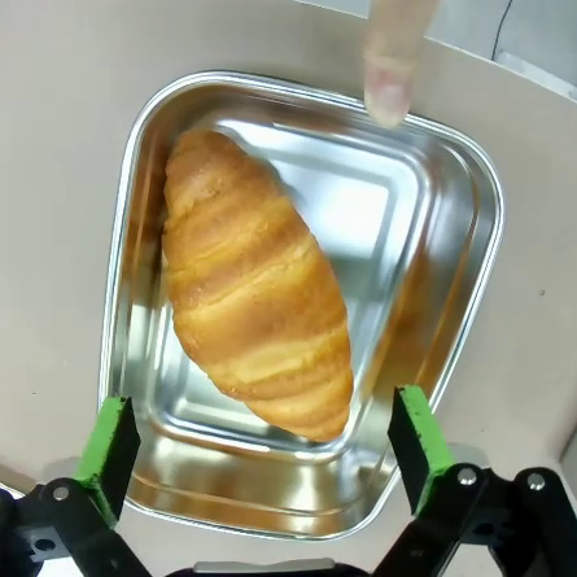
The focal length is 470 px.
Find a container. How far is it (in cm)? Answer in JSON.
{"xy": [401, 204], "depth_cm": 19.2}
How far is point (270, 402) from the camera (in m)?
0.186
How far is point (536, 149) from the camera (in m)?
0.181
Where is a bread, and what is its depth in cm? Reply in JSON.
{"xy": [259, 318], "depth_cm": 16.5}
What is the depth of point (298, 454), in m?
0.235
